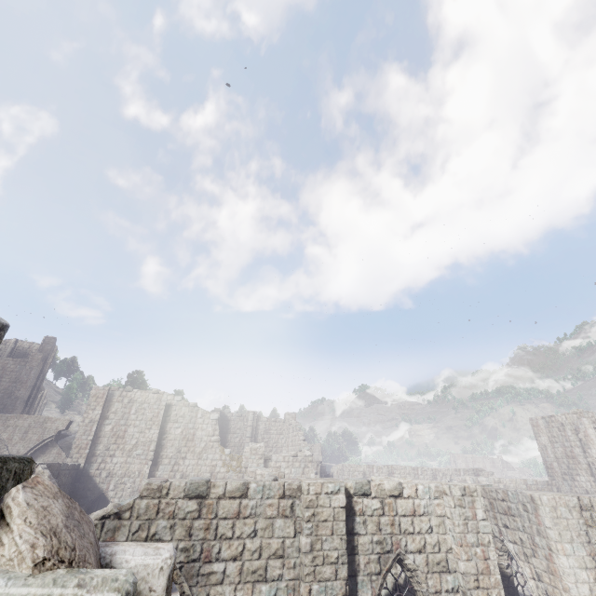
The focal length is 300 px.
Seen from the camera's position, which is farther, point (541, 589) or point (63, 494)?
point (541, 589)

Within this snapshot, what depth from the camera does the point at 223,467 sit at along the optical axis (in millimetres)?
26141

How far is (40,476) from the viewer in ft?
5.22

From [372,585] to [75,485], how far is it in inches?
985

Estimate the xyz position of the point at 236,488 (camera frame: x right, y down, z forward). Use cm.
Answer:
(-187, 575, 899)

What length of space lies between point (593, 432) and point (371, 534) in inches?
1212

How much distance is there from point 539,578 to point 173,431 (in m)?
25.4

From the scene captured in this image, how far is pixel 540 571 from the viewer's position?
34.3 feet

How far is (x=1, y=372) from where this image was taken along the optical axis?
39.9 metres

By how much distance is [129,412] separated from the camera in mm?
26469

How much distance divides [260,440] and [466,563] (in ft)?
99.5

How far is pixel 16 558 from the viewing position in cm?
121

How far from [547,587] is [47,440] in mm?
31994

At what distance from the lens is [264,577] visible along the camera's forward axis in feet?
26.9

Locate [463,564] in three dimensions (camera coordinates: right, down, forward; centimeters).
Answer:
(504, 813, 909)

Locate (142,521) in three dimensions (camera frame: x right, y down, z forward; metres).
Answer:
(-4.27, 6.11, 8.16)

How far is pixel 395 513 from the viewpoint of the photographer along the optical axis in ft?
31.7

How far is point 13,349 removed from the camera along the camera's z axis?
4825cm

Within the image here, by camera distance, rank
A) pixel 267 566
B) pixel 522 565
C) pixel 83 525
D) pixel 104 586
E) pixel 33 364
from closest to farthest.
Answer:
pixel 104 586
pixel 83 525
pixel 267 566
pixel 522 565
pixel 33 364

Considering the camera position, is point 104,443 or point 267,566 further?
point 104,443

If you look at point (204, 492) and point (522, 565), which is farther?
point (522, 565)

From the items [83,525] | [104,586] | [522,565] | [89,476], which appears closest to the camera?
[104,586]

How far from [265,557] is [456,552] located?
6.00m
